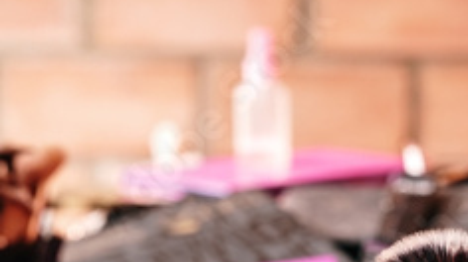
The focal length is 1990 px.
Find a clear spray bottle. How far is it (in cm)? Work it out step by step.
Location: (260, 114)
Opposite edges: (258, 28), (262, 177)
Size in pixels = sqrt((262 - 258)^2 + (177 - 28)^2) = 149 px
Physical size: about 11.9 cm
Depth = focal length * physical size / size in pixels = 1990 * 11.9 / 149 = 158.9 cm
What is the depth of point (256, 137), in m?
1.602
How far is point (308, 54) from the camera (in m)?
1.758
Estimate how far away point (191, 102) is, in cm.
179.2
